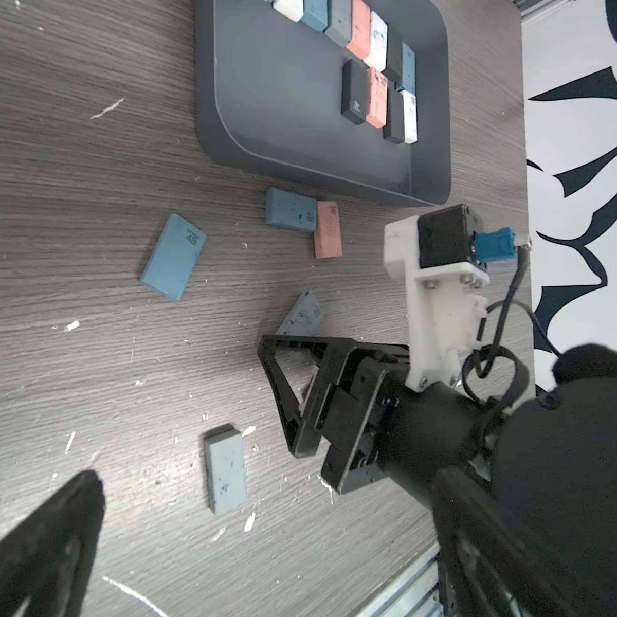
<question>Is the pink eraser at (x=329, y=230) on the gripper's right or left side?</question>
<answer>right</answer>
<question>Is the grey eraser at (x=223, y=446) on the gripper's right or left side?</question>
<answer>left</answer>
<question>Is the blue eraser at (x=182, y=238) on the gripper's right or left side?</question>
<answer>left</answer>
<question>Is the black eraser at (x=353, y=71) on the gripper's right or left side?</question>
<answer>right</answer>
<question>How much farther forward along the gripper's pointing direction is the blue eraser at (x=182, y=238) than the fingertips? Round it.</question>
<answer>approx. 14 cm</answer>
<question>How far forward must the end effector still travel before its fingertips draw level with the pink eraser at (x=329, y=230)? Round it.</question>
<answer>approx. 22 cm</answer>
